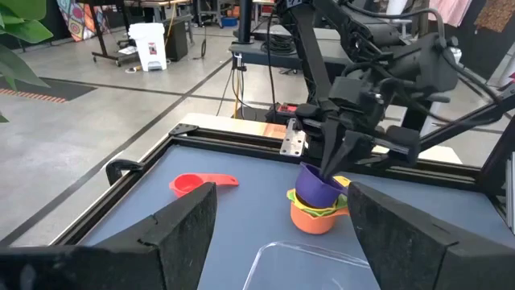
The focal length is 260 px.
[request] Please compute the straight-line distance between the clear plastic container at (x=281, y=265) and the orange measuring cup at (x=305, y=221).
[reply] They're about 7.8 centimetres apart.
